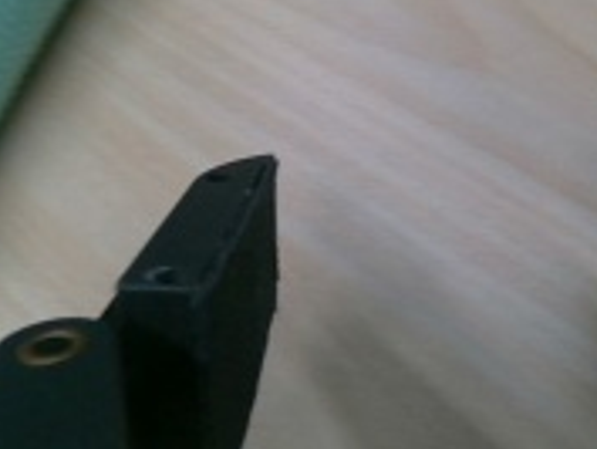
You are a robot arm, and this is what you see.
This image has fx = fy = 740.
Where along the depth axis is the spot at (x=38, y=244), counting from the camera? -> Roughly 13.6 cm.
Where along the depth axis is the spot at (x=554, y=430), counting from the camera? -> Roughly 10.8 cm.
Where along the depth axis is the spot at (x=561, y=238), counting from the camera? -> Roughly 11.9 cm.
Where along the depth axis is the spot at (x=450, y=308), counting from the camera? -> Roughly 11.8 cm.
Where along the depth axis is the spot at (x=389, y=194), counting from the camera? -> Roughly 12.8 cm.
Where along the depth axis is the spot at (x=500, y=342), counting from the camera? -> Roughly 11.4 cm.
